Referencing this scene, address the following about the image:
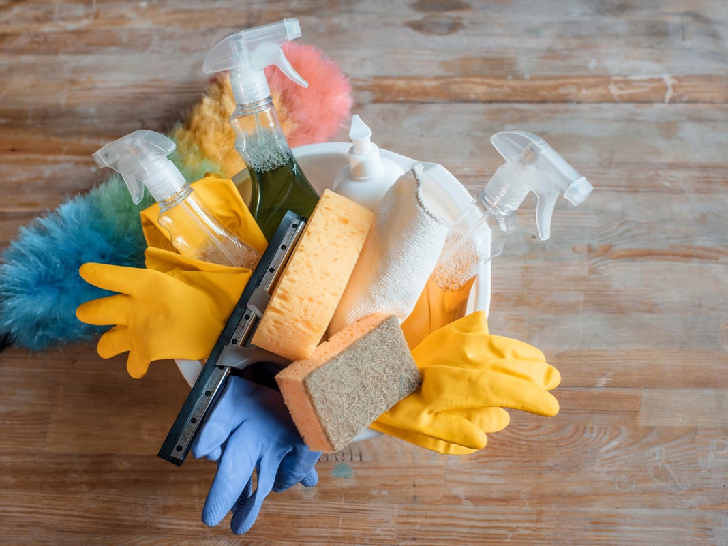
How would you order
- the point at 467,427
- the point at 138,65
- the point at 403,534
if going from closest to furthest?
the point at 467,427 < the point at 403,534 < the point at 138,65

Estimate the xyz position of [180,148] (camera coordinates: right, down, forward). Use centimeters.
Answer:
(-18, -12, 60)

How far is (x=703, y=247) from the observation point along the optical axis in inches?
24.9

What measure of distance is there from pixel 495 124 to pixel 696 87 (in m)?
0.23

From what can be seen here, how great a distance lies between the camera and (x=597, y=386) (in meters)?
0.60

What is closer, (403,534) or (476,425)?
(476,425)

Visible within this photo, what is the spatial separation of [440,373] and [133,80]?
50 centimetres

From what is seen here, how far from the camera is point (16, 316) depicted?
58 cm

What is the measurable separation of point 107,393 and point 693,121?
0.68 meters

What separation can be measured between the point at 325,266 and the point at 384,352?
74 millimetres

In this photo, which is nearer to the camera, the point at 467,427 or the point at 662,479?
the point at 467,427

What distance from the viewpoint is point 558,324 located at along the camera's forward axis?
0.61 m

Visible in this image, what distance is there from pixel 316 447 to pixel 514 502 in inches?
10.3

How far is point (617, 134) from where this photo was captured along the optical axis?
0.66 m

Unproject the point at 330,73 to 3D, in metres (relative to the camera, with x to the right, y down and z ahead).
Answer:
(-0.03, -0.20, 0.63)

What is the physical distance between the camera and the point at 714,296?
0.62 meters

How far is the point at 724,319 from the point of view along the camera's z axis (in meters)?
0.62

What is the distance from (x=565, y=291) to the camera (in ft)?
2.03

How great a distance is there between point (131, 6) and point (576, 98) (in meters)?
0.52

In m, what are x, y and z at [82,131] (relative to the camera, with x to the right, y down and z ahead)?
(-0.31, -0.16, 0.68)

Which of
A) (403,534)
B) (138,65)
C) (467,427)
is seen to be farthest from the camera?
(138,65)

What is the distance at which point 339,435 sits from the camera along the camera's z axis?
0.40 metres
